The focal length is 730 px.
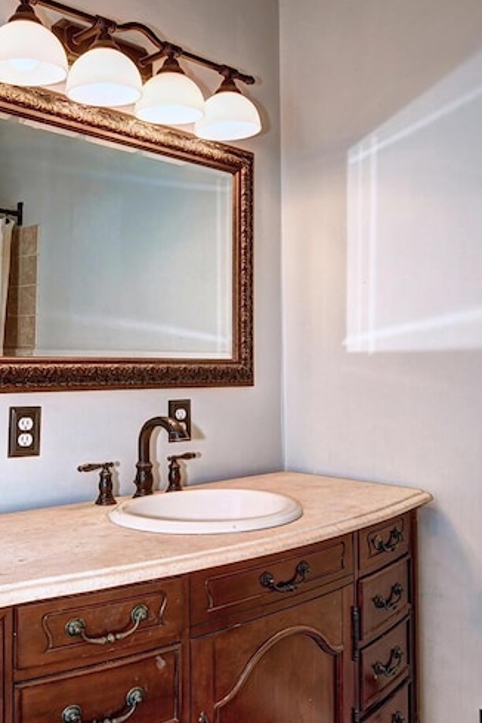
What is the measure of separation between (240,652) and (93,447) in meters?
0.68

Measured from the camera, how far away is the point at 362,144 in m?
2.26

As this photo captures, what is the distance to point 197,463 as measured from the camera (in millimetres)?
2152

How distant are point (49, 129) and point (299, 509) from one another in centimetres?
111

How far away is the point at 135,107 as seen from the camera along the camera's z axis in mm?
1947

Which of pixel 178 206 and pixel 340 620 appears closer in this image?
pixel 340 620

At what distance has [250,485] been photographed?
214cm

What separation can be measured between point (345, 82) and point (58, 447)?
1.44 m

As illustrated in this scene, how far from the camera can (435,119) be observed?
2.09 metres

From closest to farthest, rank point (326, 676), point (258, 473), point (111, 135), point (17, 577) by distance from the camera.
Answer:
point (17, 577), point (326, 676), point (111, 135), point (258, 473)

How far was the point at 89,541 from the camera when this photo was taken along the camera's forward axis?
54.9 inches

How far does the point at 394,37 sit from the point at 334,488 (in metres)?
1.34

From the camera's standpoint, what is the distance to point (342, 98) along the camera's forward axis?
7.59 feet

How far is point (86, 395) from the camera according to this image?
6.11ft

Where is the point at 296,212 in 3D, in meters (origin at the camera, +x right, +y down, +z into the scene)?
(0.18, -0.50, 2.44)

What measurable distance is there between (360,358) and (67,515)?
3.41ft

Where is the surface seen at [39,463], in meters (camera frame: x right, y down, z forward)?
(-0.50, 0.25, 1.75)

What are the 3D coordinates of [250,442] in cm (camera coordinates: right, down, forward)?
(3, 26, 233)

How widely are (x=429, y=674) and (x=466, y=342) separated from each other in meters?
0.93

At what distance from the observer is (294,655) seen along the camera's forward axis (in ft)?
5.07

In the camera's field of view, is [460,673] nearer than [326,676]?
No

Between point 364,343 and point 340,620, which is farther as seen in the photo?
point 364,343

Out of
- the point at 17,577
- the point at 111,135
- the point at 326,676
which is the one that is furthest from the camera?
the point at 111,135
